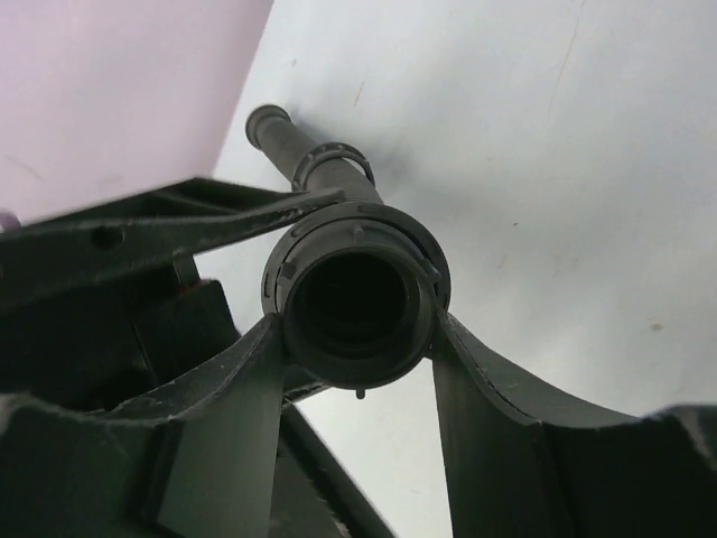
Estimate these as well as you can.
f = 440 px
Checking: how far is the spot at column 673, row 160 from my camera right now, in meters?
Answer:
around 0.25 m
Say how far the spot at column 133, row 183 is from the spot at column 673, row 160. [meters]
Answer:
around 0.65 m
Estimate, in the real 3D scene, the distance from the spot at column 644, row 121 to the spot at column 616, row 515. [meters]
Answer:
around 0.29 m
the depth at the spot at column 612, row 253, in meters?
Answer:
around 0.27 m
